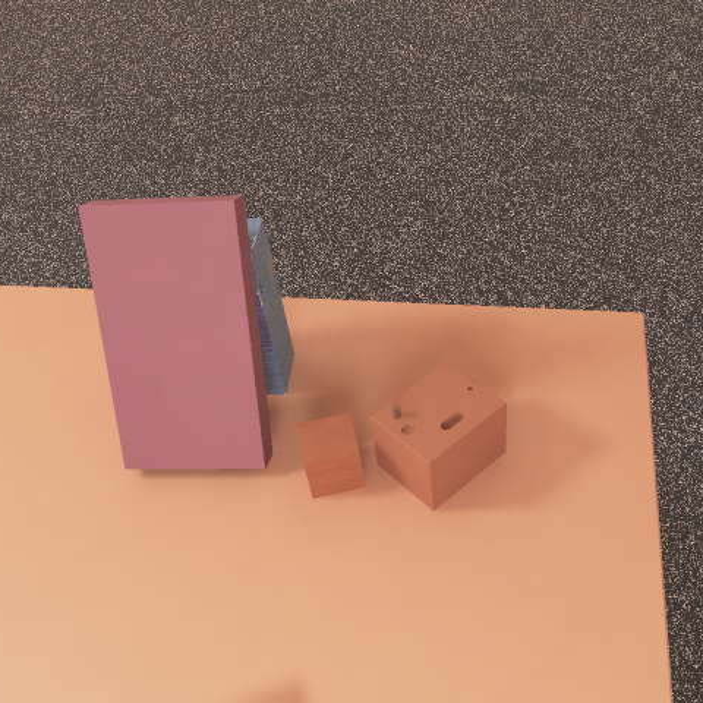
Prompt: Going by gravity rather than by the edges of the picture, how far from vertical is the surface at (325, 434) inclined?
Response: Roughly 90°

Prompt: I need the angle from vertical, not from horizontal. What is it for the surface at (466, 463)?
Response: Roughly 0°

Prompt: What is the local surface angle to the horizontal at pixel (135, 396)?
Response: Roughly 66°

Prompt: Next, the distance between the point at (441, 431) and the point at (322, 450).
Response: Roughly 11 centimetres

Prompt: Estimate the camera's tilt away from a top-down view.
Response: Roughly 48°

